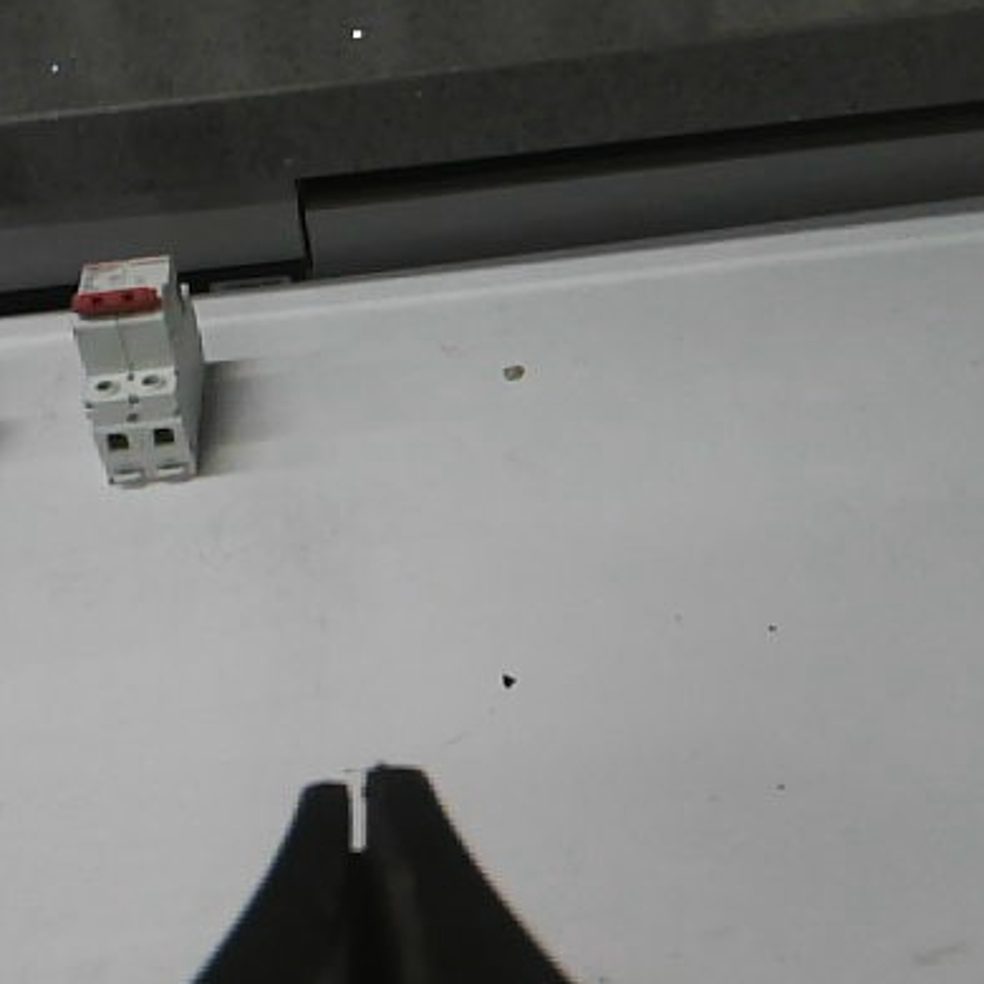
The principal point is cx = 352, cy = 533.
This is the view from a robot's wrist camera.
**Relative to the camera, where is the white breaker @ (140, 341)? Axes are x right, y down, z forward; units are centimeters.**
(-7.9, -7.1, 46.2)

